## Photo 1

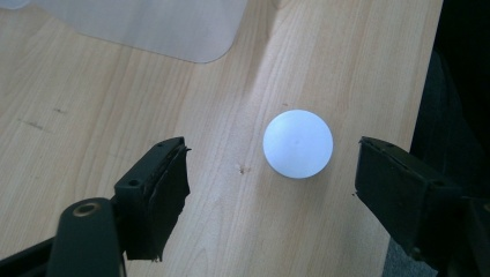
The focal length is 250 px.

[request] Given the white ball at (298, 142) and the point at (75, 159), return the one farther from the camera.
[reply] the point at (75, 159)
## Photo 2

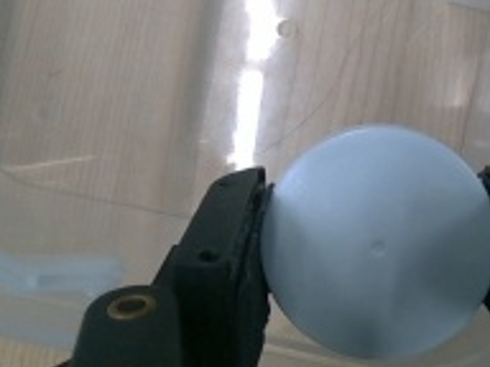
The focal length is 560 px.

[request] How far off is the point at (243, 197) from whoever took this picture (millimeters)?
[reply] 92 millimetres
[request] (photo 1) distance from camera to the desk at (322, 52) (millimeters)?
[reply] 205 millimetres
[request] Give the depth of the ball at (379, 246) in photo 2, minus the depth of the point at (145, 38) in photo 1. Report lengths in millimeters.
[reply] -122 millimetres
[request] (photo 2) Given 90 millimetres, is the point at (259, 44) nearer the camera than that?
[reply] no
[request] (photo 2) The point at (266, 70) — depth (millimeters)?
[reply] 193 millimetres
